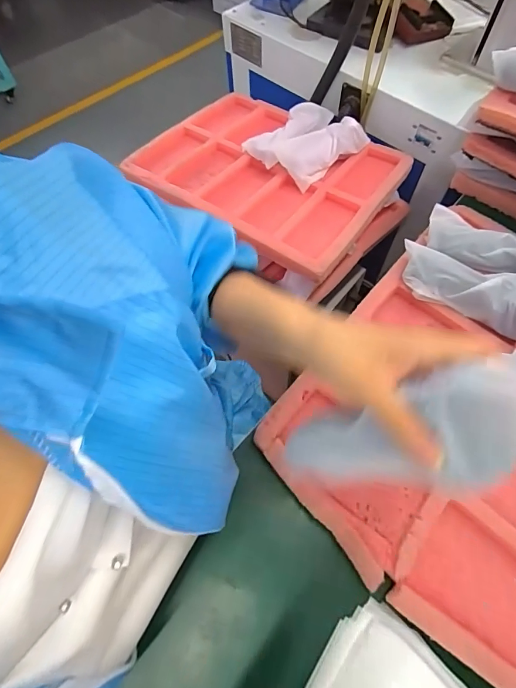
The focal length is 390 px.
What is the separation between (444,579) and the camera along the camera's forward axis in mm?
379

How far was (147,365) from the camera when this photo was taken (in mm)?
237

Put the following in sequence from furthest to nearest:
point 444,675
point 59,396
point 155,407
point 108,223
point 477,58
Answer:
1. point 477,58
2. point 444,675
3. point 155,407
4. point 108,223
5. point 59,396

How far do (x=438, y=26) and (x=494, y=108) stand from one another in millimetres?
445

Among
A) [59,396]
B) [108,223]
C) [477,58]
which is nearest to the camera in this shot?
[59,396]

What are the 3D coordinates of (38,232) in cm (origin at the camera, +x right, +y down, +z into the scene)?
(-10.8, -5.8, 18.9)

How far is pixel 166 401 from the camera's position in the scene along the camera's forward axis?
10.11 inches

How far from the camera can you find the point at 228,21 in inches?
29.81

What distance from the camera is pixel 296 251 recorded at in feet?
1.868

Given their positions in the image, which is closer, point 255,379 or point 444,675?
point 444,675

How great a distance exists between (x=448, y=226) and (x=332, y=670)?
45.4cm

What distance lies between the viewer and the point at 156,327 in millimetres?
232

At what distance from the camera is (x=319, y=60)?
693 millimetres

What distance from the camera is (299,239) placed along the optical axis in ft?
1.912

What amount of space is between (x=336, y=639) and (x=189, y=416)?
0.243 m

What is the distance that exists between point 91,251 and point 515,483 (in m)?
0.425

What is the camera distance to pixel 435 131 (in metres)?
0.629

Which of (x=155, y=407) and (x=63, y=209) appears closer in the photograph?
(x=63, y=209)

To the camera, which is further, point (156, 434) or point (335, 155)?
point (335, 155)

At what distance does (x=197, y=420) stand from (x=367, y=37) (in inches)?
31.41

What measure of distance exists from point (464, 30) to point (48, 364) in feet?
3.253

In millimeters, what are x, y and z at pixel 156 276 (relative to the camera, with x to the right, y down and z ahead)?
(-61, -44, 231)

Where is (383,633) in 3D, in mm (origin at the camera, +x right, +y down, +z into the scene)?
(106, 232, 376)
